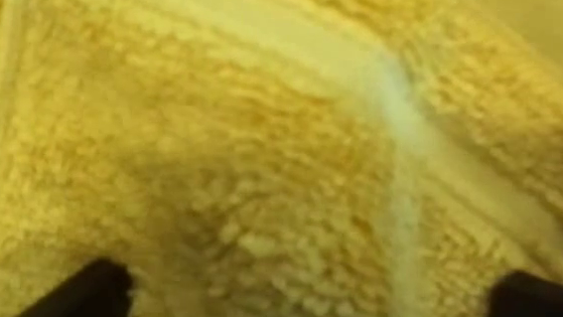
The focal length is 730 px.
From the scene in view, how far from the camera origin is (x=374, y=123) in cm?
13.9

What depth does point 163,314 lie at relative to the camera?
5.62 inches

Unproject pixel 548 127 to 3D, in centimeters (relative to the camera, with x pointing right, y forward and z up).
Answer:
(4.8, 14.0, 0.6)

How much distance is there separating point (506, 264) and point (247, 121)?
5.5 cm

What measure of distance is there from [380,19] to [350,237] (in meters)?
0.041

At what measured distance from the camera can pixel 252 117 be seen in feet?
0.455

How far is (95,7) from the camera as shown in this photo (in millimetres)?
138

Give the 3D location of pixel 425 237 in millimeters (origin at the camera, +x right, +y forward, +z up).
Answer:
(26, 142, -15)

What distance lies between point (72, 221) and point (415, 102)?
7.0 cm

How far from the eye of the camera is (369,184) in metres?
0.140

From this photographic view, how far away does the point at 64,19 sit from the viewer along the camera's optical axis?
0.139m

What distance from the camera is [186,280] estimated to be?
14.2cm

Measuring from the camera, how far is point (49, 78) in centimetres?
14.1

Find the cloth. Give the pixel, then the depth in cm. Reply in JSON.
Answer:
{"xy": [180, 116], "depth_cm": 14.0}

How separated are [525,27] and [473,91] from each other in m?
0.015
